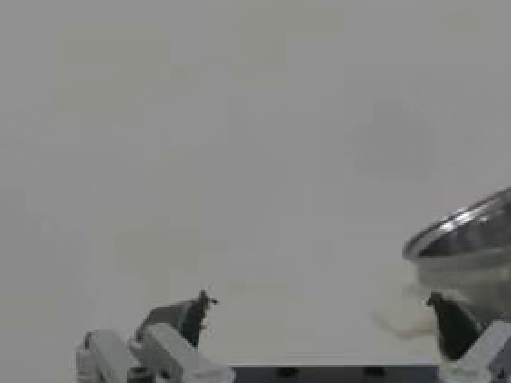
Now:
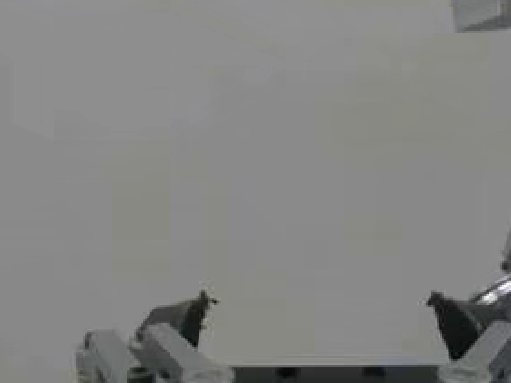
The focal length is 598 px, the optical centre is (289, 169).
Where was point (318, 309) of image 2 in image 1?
[287, 248]
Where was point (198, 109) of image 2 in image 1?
[165, 54]
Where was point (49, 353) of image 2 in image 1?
[24, 297]
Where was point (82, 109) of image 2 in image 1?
[47, 55]
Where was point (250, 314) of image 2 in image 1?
[222, 255]
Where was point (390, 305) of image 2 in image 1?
[357, 243]
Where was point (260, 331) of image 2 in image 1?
[231, 270]
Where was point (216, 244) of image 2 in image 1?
[186, 187]
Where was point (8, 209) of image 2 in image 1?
out of view
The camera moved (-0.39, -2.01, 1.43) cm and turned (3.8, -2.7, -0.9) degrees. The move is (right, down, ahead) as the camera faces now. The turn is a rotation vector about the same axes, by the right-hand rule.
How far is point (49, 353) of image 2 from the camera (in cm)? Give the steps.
In image 1: (24, 297)
Lens distortion: small
With the camera's turn undone = (24, 297) rotated by (-3.8, 2.7, 0.9) degrees = (51, 332)
Parallax in y = 332 − 353 = -21 px
Pixels from centre = 332 − 169 = 163 px
Depth = (focal length × move down − pixels from centre × move ahead) / parallax = (598 × (-2.01) − 163 × 1.43) / (-21) = (-1201.98 − 233.09) / (-21) = -1435.07 / (-21) = 68.3 cm
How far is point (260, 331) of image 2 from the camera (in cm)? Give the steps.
In image 1: (231, 270)
Lens distortion: small
With the camera's turn undone = (231, 270) rotated by (-3.8, 2.7, 0.9) degrees = (257, 310)
Parallax in y = 310 − 331 = -21 px
Pixels from centre = 310 − 169 = 141 px
Depth = (focal length × move down − pixels from centre × move ahead) / parallax = (598 × (-2.01) − 141 × 1.43) / (-21) = (-1201.98 − 201.63) / (-21) = -1403.61 / (-21) = 66.8 cm
